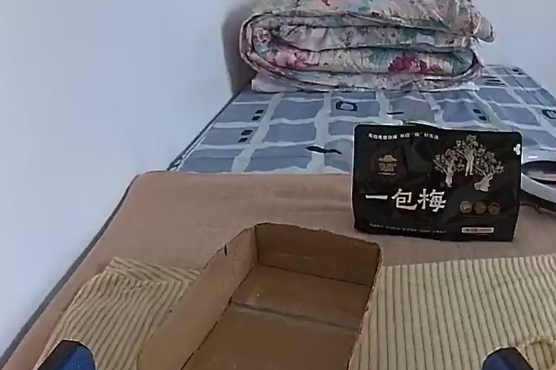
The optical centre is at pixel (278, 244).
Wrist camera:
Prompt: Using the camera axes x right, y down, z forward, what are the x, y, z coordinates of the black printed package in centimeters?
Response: 18.9, -4.8, 61.3

